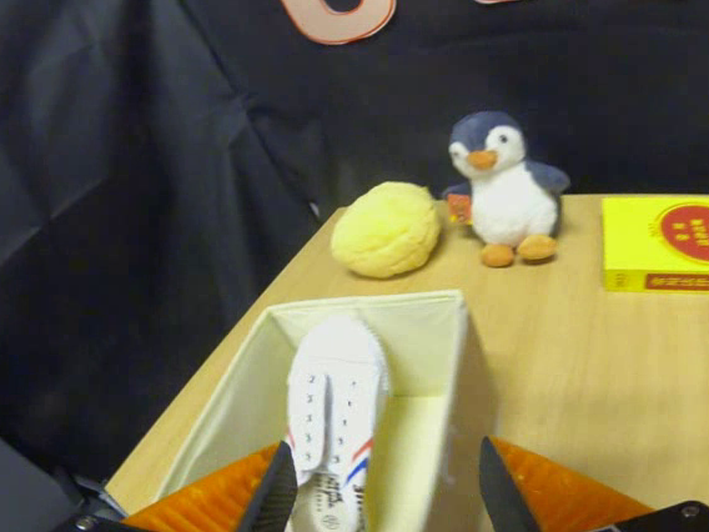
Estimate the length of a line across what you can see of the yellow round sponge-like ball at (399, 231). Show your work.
Real size ≈ 15.9 cm
Opposite edges: (333, 231), (442, 231)
Size in pixels = 442 − 333 = 109 px
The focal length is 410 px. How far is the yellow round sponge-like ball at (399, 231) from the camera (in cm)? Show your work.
Distance = focal length × real size / size in pixels = 410 × 15.9 / 109 = 59.8 cm
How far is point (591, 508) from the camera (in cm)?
8.5
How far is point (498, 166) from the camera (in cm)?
50.1
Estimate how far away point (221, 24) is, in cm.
80.0
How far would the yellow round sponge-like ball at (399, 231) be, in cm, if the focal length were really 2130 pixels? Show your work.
Distance = focal length × real size / size in pixels = 2130 × 15.9 / 109 = 310.7 cm
